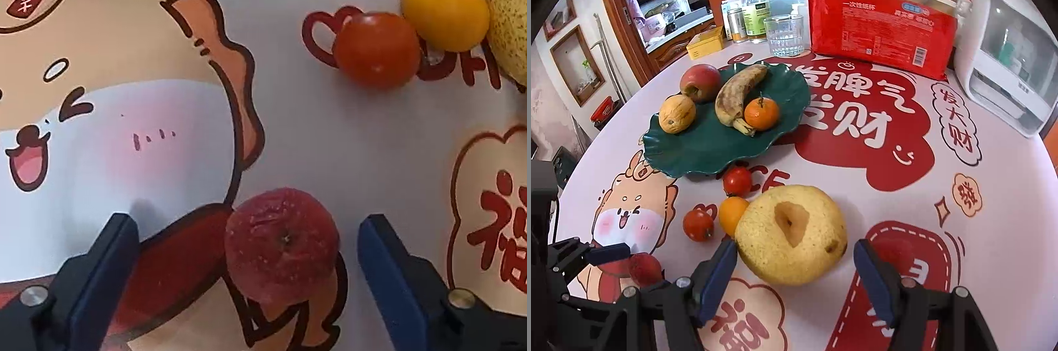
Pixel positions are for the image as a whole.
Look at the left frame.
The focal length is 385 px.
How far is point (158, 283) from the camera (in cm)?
11.8
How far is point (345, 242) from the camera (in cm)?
12.3
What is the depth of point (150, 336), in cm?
11.2
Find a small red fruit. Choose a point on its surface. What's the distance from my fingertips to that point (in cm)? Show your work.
Where the fingertips would meet: pixel (242, 223), depth ≈ 13.1 cm
Small red fruit: pixel (282, 244), depth ≈ 9.6 cm
Forward = object depth − fingertip depth = 9.6 − 13.1 = -3.5 cm
Right of the fingertips ≈ 1.0 cm
Down from the fingertips ≈ -0.3 cm
Straight-line distance = √(forward² + right² + down²) = √((-3.5)² + 1.0² + (-0.3)²) = 3.7 cm
